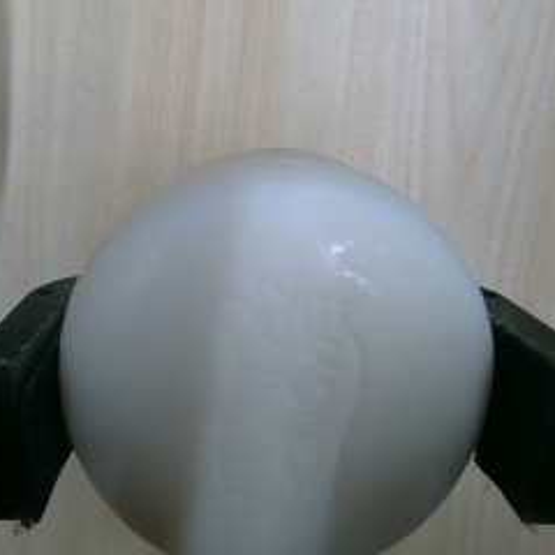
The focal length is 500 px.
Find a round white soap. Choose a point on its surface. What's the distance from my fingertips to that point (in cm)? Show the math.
Where the fingertips would meet: pixel (258, 311), depth ≈ 11.4 cm
Round white soap: pixel (278, 329), depth ≈ 6.5 cm
Ahead = object depth − fingertip depth = 6.5 − 11.4 = -4.9 cm
Right of the fingertips ≈ -0.1 cm
Down from the fingertips ≈ -0.1 cm
Straight-line distance = √(ahead² + right² + down²) = √((-4.9)² + (-0.1)² + (-0.1)²) = 4.9 cm
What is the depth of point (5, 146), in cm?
13.9
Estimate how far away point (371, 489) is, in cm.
6.9
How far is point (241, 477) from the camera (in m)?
0.068
